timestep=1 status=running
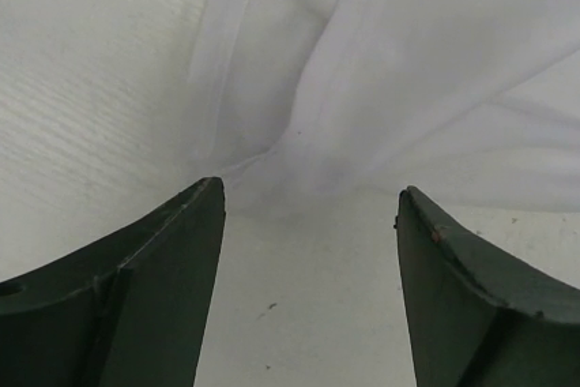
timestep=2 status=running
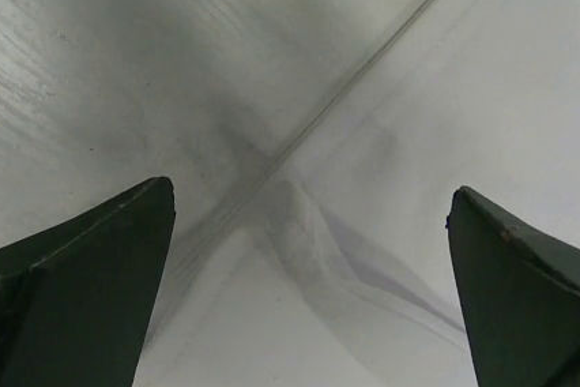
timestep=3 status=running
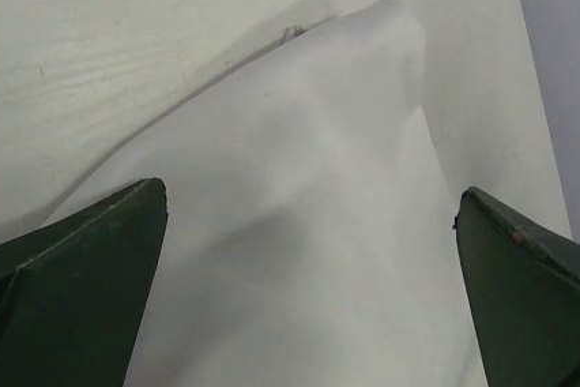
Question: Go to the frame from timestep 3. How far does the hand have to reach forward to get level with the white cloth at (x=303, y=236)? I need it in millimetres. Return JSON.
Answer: {"estimate_mm": 25}

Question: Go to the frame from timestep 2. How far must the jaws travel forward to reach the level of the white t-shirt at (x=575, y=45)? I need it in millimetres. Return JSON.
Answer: {"estimate_mm": 65}

